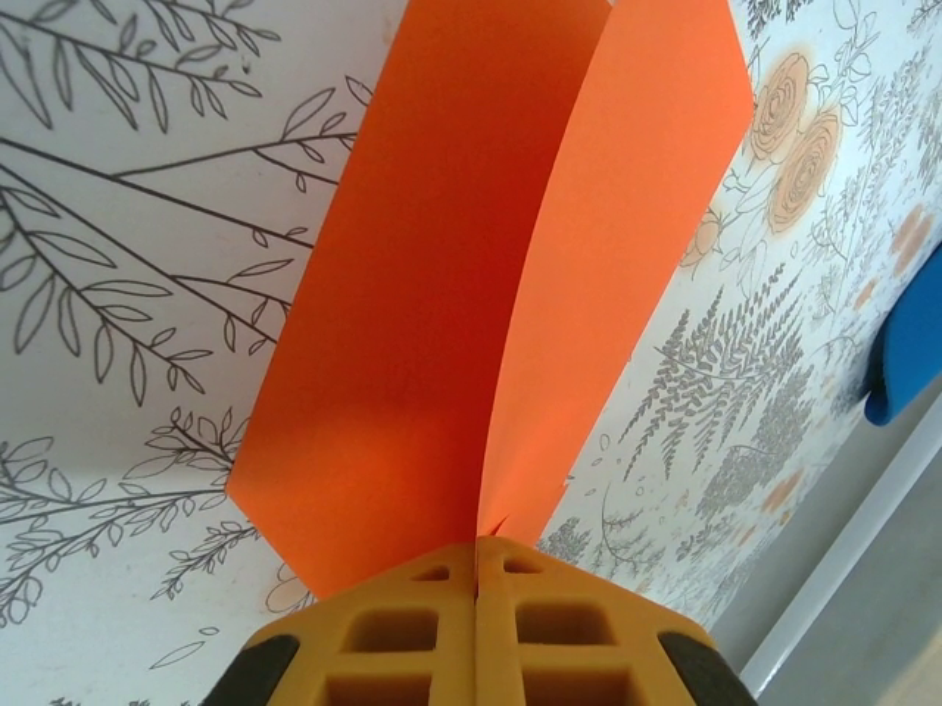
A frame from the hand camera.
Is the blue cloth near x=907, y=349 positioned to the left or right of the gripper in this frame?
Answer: right
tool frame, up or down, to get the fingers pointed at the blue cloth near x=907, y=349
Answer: down
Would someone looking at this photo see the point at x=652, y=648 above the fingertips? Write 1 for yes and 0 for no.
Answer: 0
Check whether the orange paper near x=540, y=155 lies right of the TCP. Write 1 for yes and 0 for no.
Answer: 1
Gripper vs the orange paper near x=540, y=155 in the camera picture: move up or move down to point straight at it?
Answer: up
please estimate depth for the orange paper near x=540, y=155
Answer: about 9.4 cm
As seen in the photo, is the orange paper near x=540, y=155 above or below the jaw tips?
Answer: above
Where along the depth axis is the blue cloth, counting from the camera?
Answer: about 39.3 cm
